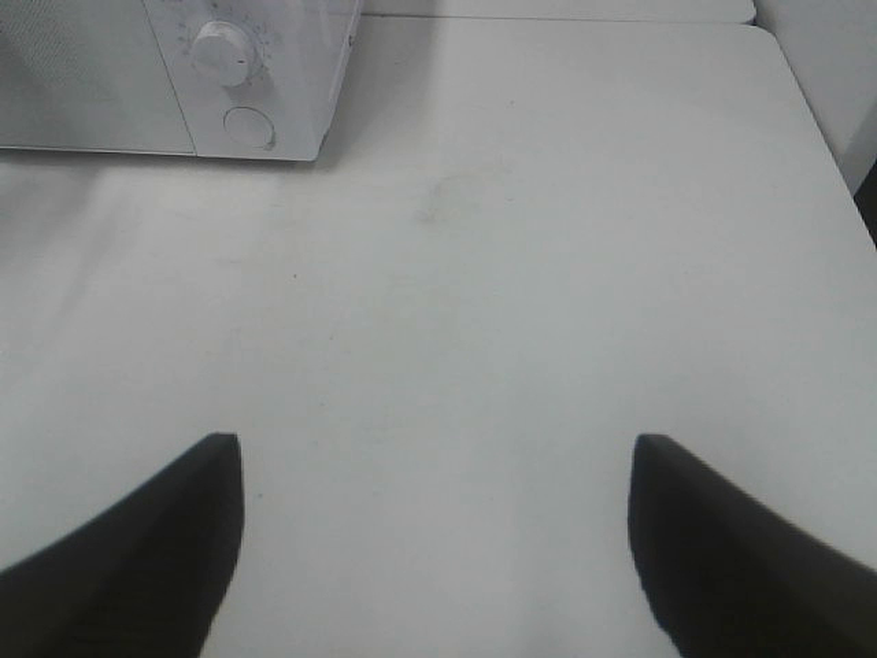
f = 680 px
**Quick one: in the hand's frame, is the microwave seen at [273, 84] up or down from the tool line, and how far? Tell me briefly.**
Estimate: 4.4 cm up.

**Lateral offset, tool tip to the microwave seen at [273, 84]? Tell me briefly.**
Around 10.4 cm left.

